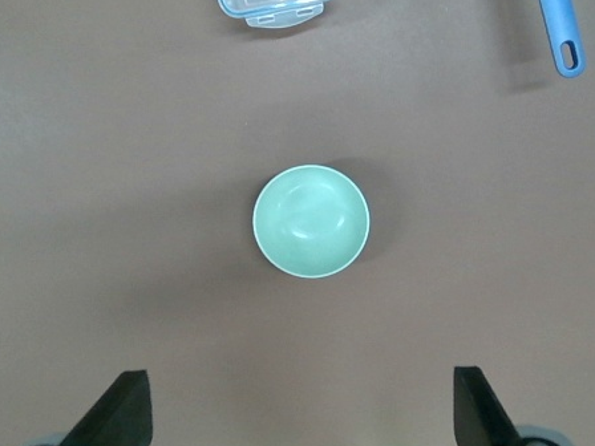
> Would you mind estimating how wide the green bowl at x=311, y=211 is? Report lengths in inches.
5.3 in
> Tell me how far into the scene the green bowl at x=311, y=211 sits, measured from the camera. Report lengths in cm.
63.1 cm
